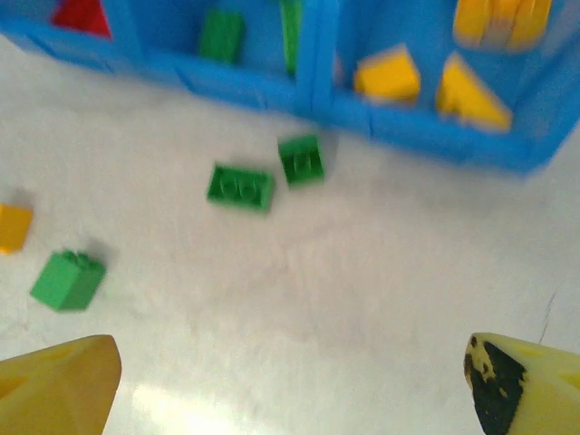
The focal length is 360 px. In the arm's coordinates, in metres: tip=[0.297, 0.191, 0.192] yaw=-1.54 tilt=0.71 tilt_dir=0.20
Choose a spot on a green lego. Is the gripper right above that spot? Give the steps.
Green lego: at (71, 276)
Where the gripper would land: (326, 322)
Gap right in the picture ≈ -0.197 m
Gap up in the picture ≈ 0.036 m
Picture right, in the arm's axes = (cos(yaw), sin(yaw)) = (cos(-1.54), sin(-1.54)) = (0.031, -1.000)
Picture up, in the arm's axes = (-sin(yaw), cos(yaw)) = (1.000, 0.031)
Move = gap right · picture right + gap up · picture up = -0.197 · (0.031, -1.000) + 0.036 · (1.000, 0.031) = (0.030, 0.198) m
Target = tip + move = (0.297, 0.191) + (0.030, 0.198) = (0.327, 0.389) m
Distance to move = √(0.030² + 0.198²) = 0.200 m
Lined up (within 0.02 m)? 0.200 ≥ 0.02, so no
